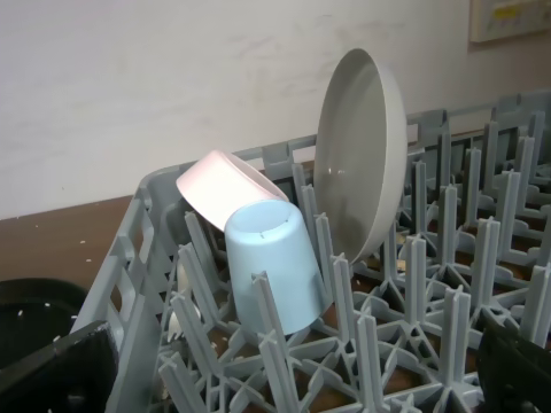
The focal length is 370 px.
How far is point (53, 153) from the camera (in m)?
0.592
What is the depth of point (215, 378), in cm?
27.0
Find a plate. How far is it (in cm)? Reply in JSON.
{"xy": [362, 126], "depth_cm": 32.9}
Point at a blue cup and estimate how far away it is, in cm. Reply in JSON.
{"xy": [268, 241], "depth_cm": 25.2}
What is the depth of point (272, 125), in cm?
60.1
